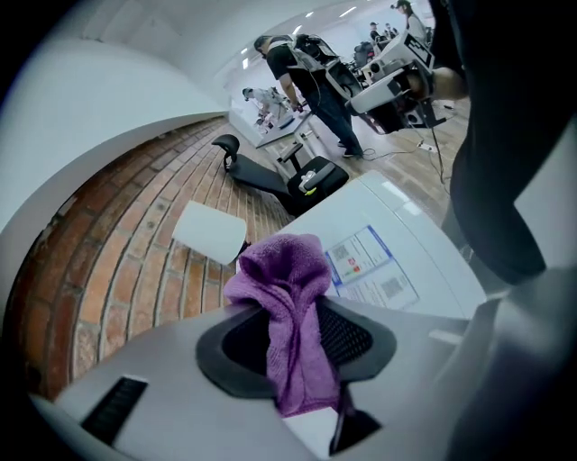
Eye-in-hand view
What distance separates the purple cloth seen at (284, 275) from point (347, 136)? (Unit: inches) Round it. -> About 70 in.
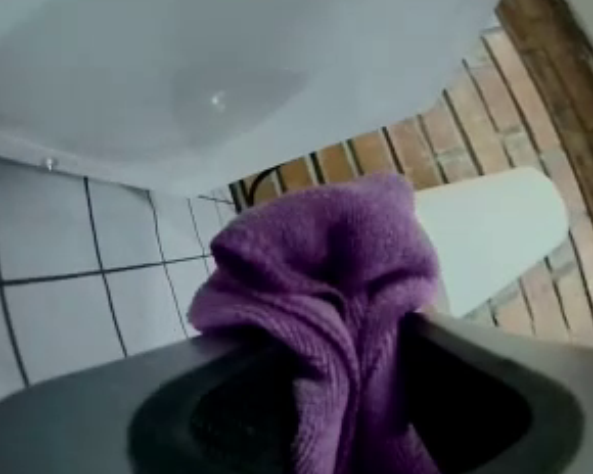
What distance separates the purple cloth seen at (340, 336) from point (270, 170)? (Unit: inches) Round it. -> About 16 in.
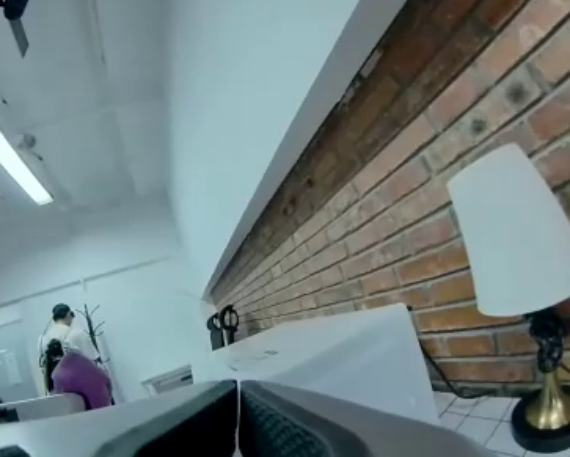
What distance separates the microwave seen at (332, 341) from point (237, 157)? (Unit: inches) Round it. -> About 29 in.
